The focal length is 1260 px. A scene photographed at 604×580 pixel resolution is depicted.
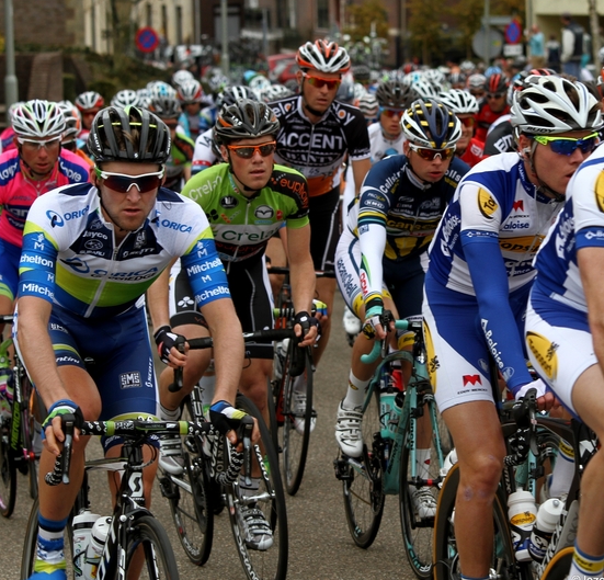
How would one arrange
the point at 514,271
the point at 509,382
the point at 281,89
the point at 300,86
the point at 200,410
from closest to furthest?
the point at 509,382 → the point at 514,271 → the point at 200,410 → the point at 300,86 → the point at 281,89

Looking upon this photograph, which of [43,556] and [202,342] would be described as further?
[202,342]

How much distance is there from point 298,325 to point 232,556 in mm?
1266

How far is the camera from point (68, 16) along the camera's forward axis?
160ft

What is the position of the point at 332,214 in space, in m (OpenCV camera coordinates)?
(0.24, -0.60, 10.02)

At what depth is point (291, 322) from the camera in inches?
253

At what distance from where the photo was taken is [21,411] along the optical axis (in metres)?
7.07

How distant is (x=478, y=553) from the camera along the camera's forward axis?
4.51 metres

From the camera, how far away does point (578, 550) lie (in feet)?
11.7

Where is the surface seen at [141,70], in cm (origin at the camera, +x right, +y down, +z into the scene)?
(-447, -612, 3513)

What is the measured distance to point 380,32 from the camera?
68.0 metres

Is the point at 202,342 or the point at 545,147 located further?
the point at 202,342

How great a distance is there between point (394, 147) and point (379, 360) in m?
5.25

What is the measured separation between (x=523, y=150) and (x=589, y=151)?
0.25 m

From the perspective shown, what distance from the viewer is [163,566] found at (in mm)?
4060

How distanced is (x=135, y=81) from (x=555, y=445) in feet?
93.3

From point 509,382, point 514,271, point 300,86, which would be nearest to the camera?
point 509,382

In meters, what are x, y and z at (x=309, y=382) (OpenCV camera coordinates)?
(0.04, 0.52, 7.06)

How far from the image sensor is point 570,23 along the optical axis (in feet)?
89.9

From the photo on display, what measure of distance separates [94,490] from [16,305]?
125 inches

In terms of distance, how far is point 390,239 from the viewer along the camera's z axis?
7.07 meters

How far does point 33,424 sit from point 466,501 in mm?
3217

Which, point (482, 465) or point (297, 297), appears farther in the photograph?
point (297, 297)
